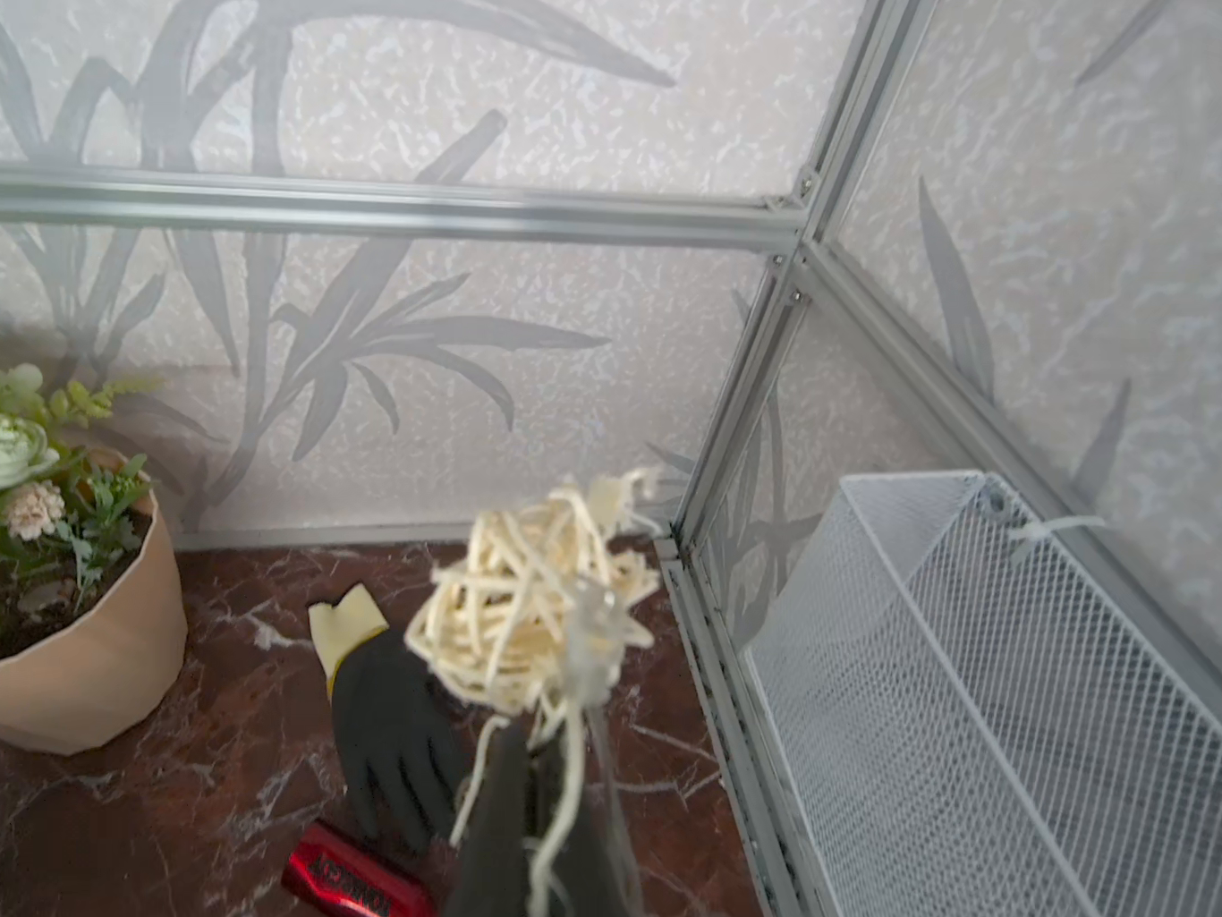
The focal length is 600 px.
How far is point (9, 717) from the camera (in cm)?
43.8
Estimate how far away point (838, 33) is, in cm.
44.9
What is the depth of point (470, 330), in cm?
58.7
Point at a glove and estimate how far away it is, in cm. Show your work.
Position in the image: (396, 743)
Opposite edges: (330, 604), (430, 831)
Span in the image = √((430 − 330)² + (831 − 604)²) = 248 px
Actual span ≈ 22.1 cm
Distance = focal length × actual span ÷ span in the image = 600 × 22.1 ÷ 248 = 53.5 cm
